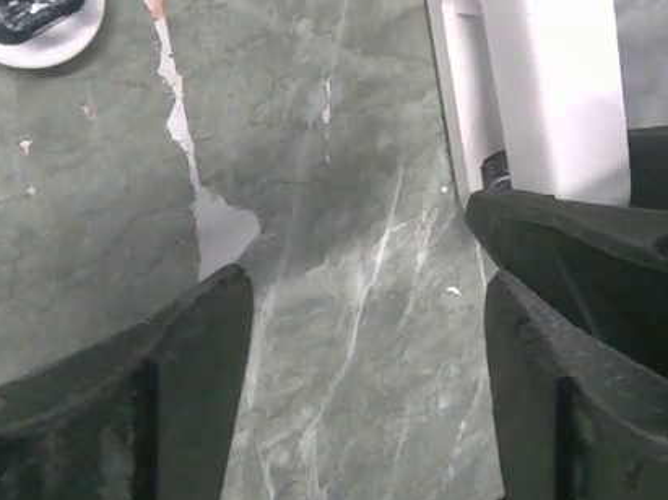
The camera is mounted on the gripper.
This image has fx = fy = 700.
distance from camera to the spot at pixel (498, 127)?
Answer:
19.5 centimetres
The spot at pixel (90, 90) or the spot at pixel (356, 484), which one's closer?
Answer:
the spot at pixel (90, 90)
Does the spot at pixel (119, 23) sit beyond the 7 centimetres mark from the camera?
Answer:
yes
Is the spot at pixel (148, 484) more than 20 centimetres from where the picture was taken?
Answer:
no
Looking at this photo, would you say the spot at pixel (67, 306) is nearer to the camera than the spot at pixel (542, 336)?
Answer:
no
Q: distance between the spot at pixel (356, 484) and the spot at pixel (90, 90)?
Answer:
13.7 centimetres
